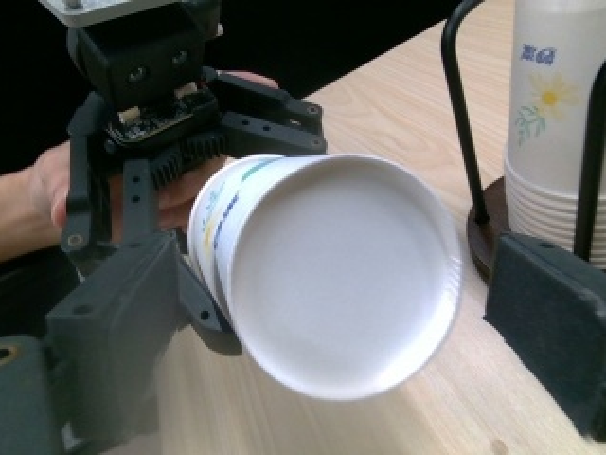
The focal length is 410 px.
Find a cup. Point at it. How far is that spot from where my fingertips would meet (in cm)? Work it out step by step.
Where the fingertips would meet: pixel (328, 258), depth ≈ 11.2 cm
Cup: pixel (326, 251), depth ≈ 8.8 cm
Ahead = object depth - fingertip depth = 8.8 - 11.2 = -2.4 cm
Right of the fingertips ≈ -0.2 cm
Down from the fingertips ≈ -0.3 cm
Distance = √(ahead² + right² + down²) = √((-2.4)² + (-0.2)² + (-0.3)²) = 2.4 cm
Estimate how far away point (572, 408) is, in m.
0.072
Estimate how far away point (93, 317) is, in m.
0.058
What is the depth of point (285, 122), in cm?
19.6
